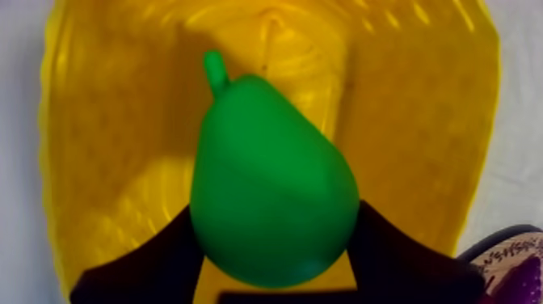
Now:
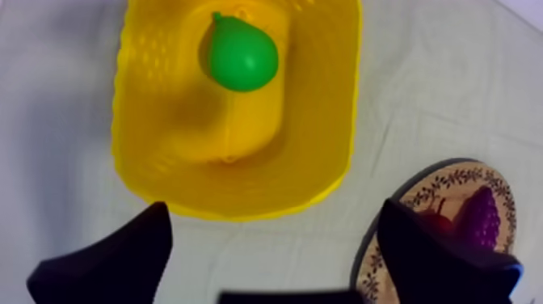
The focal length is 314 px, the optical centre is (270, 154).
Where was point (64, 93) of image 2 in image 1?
[10, 134]
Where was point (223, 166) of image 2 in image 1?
hidden
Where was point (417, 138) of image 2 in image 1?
[481, 206]
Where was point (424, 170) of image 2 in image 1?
[479, 241]
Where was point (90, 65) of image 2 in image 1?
[39, 96]
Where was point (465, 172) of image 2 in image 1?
[519, 243]
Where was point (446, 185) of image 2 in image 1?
[498, 258]
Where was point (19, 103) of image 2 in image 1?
out of view
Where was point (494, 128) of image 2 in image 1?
out of view
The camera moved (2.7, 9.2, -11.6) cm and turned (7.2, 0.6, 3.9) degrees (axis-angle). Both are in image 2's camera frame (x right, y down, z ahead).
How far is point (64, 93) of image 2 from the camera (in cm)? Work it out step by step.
In image 1: (10, 134)
Lens distortion: too large to triangulate
Depth ≈ 30.0 cm
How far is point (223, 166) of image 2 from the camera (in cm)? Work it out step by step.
In image 1: hidden, so can't triangulate
Depth ≈ 33.4 cm
